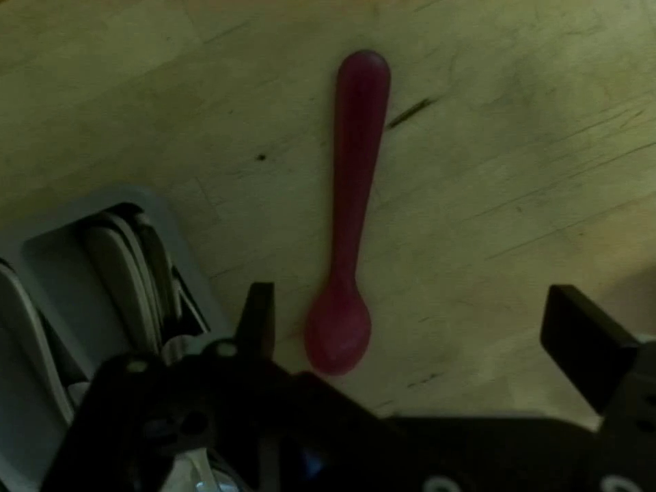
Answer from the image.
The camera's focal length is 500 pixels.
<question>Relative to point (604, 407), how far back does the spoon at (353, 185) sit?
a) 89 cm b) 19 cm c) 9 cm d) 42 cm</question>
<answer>c</answer>
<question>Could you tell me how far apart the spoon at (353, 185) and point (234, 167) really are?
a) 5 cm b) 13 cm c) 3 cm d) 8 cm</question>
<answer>a</answer>
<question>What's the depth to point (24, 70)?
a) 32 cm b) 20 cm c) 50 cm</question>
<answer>b</answer>
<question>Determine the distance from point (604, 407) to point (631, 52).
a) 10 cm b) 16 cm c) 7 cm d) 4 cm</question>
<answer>b</answer>
